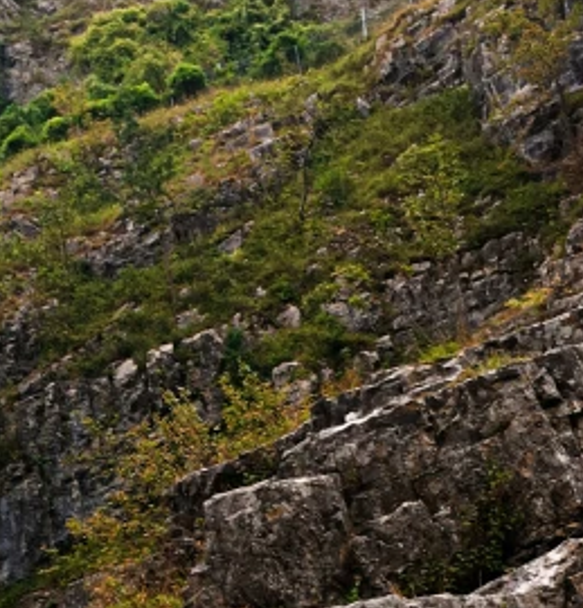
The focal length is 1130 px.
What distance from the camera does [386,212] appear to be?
114ft

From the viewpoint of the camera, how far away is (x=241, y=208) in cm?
3901

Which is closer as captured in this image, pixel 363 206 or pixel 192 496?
pixel 192 496

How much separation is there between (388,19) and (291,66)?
4560 mm

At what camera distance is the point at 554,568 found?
376 inches

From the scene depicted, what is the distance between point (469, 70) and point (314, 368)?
15.6m

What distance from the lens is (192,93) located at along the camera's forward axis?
51.7 m

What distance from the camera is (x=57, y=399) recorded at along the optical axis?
1259 inches

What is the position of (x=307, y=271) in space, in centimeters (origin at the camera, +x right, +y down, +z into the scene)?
(42, -90, 3364)

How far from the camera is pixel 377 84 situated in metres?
44.2

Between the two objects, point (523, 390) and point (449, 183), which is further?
point (449, 183)

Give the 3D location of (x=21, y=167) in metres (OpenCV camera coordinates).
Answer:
(-11.40, -5.72, 47.88)

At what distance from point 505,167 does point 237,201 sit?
369 inches

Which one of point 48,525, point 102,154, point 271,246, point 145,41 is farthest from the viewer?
point 145,41

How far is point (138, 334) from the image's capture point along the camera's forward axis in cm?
3310

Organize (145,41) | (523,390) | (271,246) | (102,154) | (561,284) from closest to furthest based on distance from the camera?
(523,390) → (561,284) → (271,246) → (102,154) → (145,41)

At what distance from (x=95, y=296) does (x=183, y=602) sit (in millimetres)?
26140

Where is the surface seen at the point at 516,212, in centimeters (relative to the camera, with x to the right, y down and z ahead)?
(590, -231, 3165)

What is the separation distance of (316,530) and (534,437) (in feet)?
7.17

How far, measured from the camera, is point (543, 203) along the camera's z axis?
103ft

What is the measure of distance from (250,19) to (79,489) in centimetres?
3485

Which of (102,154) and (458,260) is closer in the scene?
(458,260)

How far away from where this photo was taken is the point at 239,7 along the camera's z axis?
2352 inches
